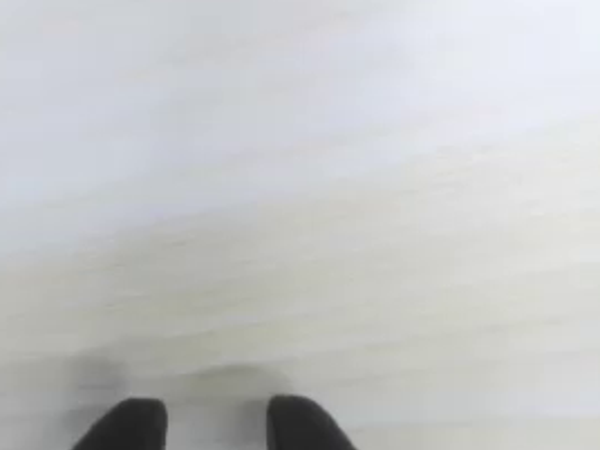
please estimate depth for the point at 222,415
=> 4.9 inches.
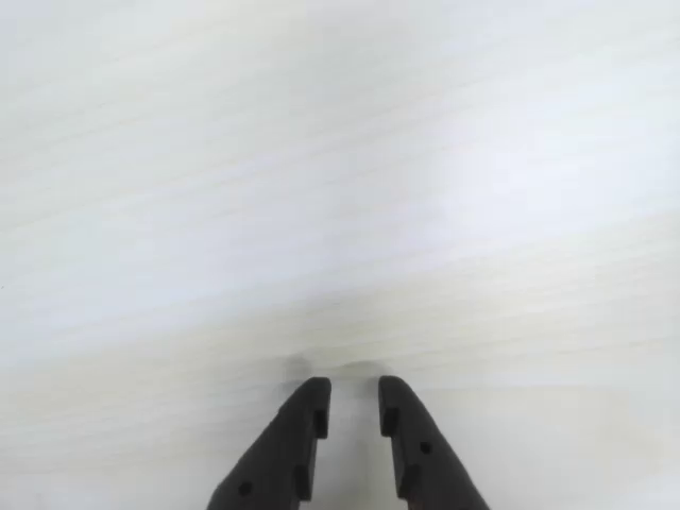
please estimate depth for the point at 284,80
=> 4.9 inches.
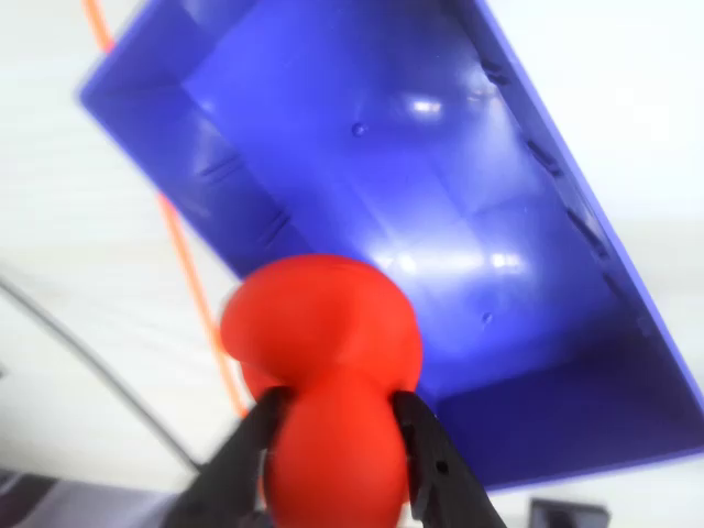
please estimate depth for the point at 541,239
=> 7.0 inches.
